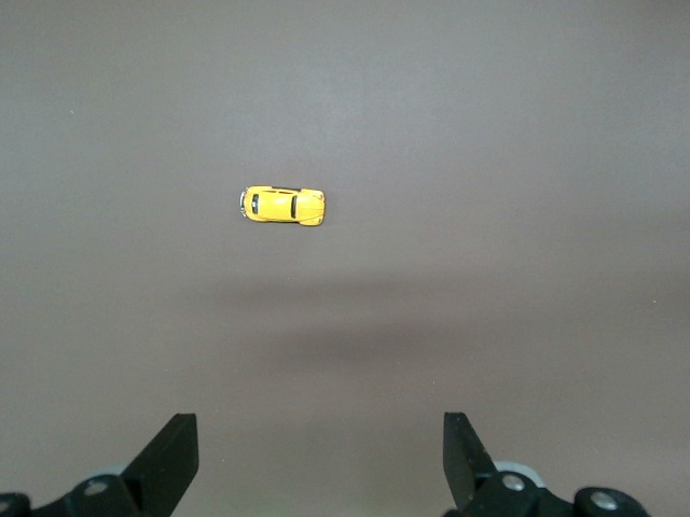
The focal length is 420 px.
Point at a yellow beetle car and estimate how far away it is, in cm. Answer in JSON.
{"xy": [262, 204], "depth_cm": 54.4}
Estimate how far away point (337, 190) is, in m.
0.567
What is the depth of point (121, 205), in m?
0.563
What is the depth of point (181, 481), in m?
0.136
